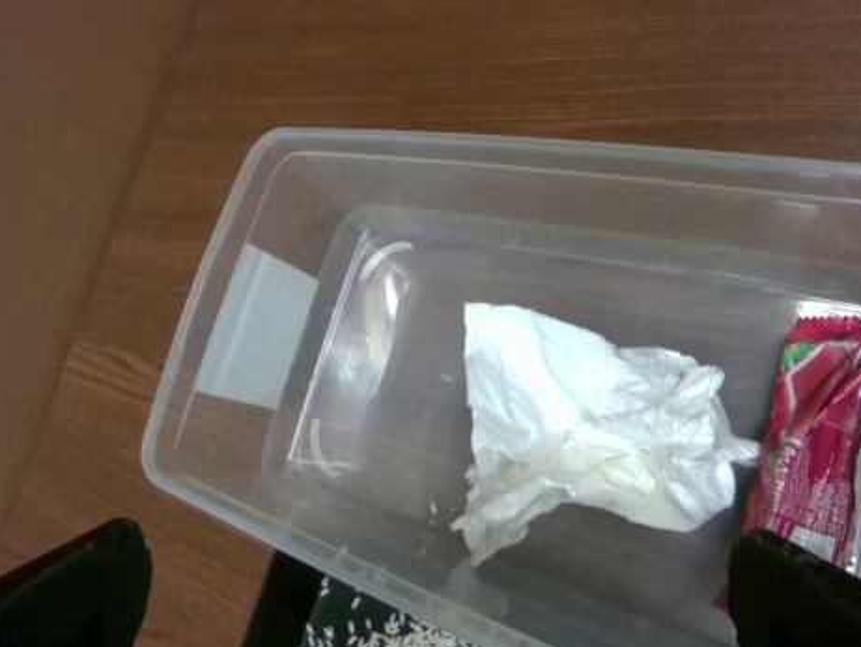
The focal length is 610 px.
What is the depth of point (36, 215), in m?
0.468
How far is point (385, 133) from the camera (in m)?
0.280
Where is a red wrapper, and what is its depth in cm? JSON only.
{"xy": [837, 352], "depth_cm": 25.3}
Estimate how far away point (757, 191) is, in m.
0.214
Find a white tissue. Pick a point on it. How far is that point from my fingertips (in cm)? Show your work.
Where the fingertips would meet: pixel (436, 553), depth ≈ 9.5 cm
White tissue: pixel (600, 432), depth ≈ 27.1 cm
Forward = object depth - fingertip depth = 27.1 - 9.5 = 17.6 cm
Right of the fingertips ≈ 7.1 cm
Down from the fingertips ≈ 0.8 cm
Distance = √(forward² + right² + down²) = √(17.6² + 7.1² + 0.8²) = 19.0 cm
